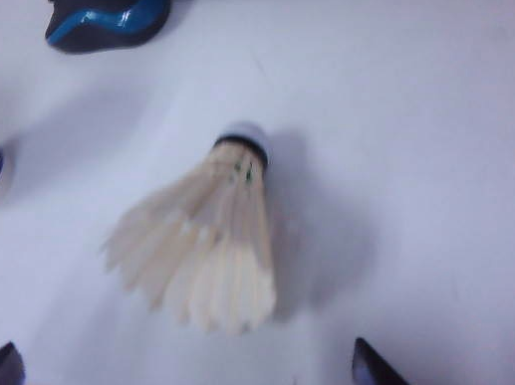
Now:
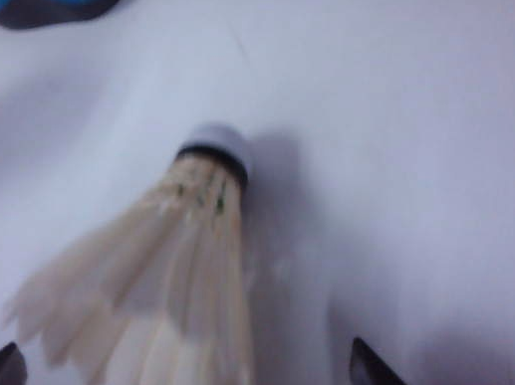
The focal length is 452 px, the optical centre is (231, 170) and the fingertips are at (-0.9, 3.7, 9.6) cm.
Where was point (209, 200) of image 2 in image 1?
[241, 172]
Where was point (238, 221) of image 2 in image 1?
[262, 188]
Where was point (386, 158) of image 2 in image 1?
[373, 147]
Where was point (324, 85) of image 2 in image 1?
[326, 94]
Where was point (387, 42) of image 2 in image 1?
[377, 62]
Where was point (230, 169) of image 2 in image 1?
[255, 153]
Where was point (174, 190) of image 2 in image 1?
[216, 164]
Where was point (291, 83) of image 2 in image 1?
[300, 92]
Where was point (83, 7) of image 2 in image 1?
[131, 36]
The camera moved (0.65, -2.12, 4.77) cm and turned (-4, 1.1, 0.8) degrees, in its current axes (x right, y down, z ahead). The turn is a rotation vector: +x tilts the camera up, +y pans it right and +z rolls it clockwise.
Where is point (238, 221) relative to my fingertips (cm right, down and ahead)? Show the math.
In image 1: (262, 188)
Lens distortion: small
Without the rotation = (262, 188) rotated by (4, -1.1, -0.8) degrees = (253, 156)
Shift in y = 156 − 221 = -65 px
Pixels from centre = 156 − 170 = -14 px
Depth = (focal length × move down − pixels from centre × move ahead) / shift = (452 × (-2.12) − (-14) × 4.77) / (-65) = (-958.24 − (-66.78)) / (-65) = -891.46 / (-65) = 13.7 cm
Right of the camera = (x − centre x) × depth / focal length = (238 − 231) × 13.7 / 452 = 0.2 cm
Down from the camera = (y − centre y) × depth / focal length = (221 − 170) × 13.7 / 452 = 1.5 cm
Offset = (right, down, depth) − fingertips = (0.2, 1.5, 13.7) − (-0.9, 3.7, 9.6) = (1.1, -2.2, 4.1) cm
Between the fingers? no
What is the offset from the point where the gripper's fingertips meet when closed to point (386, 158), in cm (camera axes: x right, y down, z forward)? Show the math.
In image 1: (373, 147)
Lens distortion: small
Without the rotation = (373, 147) rotated by (4, -1.1, -0.8) degrees = (364, 113)
Shift in y = 113 − 158 = -45 px
Pixels from centre = 113 − 170 = -57 px
Depth = (focal length × move down − pixels from centre × move ahead) / shift = (452 × (-2.12) − (-57) × 4.77) / (-45) = (-958.24 − (-271.89)) / (-45) = -686.35 / (-45) = 15.3 cm
Right of the camera = (x − centre x) × depth / focal length = (386 − 231) × 15.3 / 452 = 5.2 cm
Down from the camera = (y − centre y) × depth / focal length = (158 − 170) × 15.3 / 452 = -0.4 cm
Offset = (right, down, depth) − fingertips = (5.2, -0.4, 15.3) − (-0.9, 3.7, 9.6) = (6.1, -4.1, 5.7) cm
Between the fingers? no
